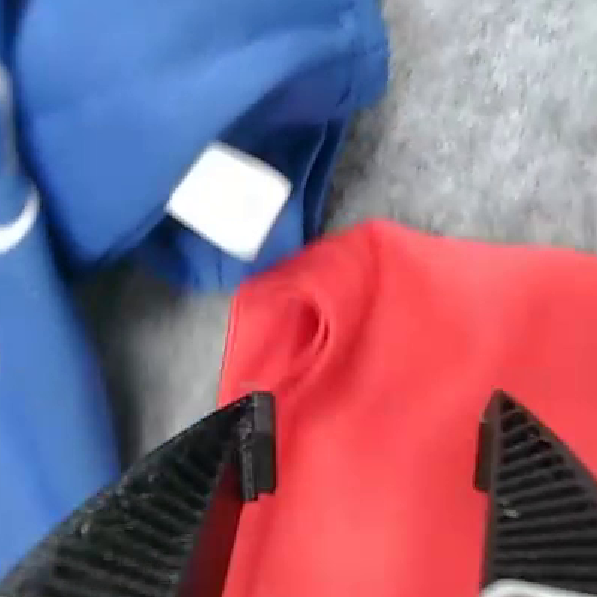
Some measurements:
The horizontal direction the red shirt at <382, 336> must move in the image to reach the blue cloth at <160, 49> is left.
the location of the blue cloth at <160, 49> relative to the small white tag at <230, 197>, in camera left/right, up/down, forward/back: 9mm left, 20mm up and 7mm back
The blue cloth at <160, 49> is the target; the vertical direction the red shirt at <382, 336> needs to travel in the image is up.
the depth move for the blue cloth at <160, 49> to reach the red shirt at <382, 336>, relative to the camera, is farther
